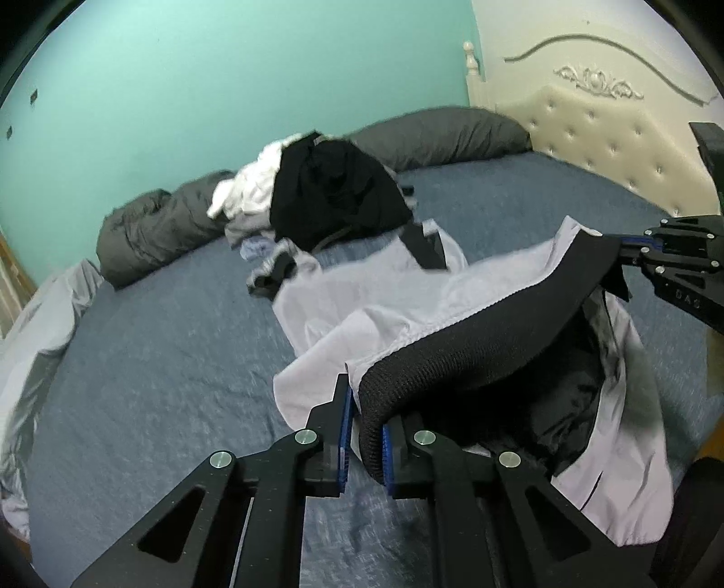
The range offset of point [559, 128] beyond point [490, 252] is 21 cm.
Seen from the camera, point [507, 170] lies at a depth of 87 cm.
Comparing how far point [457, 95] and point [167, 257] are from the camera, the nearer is point [167, 257].
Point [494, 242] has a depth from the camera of 55 cm.
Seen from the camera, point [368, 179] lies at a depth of 65 cm.
